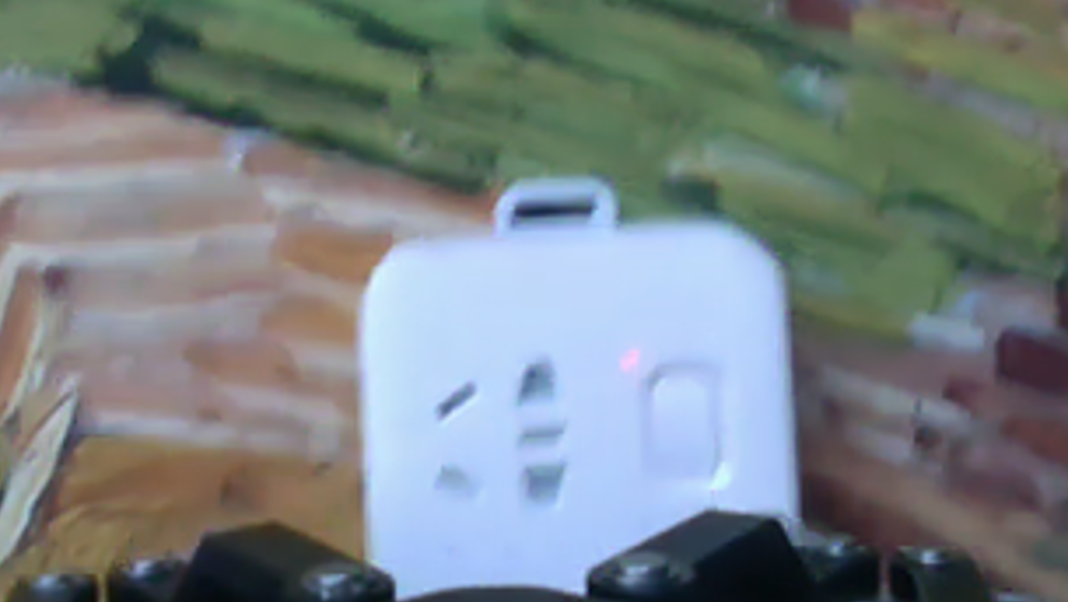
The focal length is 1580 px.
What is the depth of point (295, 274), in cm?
29.6
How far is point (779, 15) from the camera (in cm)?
30.0
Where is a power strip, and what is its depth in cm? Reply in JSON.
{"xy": [572, 337], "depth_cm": 27.0}
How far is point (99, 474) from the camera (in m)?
0.29
